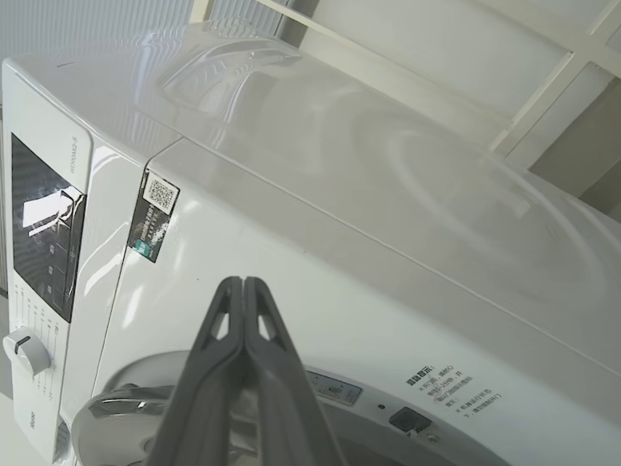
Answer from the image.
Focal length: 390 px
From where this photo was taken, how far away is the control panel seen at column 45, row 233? 278 millimetres.
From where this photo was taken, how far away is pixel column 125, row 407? 287 millimetres.
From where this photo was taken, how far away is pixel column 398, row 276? 250 millimetres.
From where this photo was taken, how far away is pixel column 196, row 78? 323 millimetres.
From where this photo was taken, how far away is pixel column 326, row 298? 233 millimetres.
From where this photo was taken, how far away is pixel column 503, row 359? 242 millimetres.
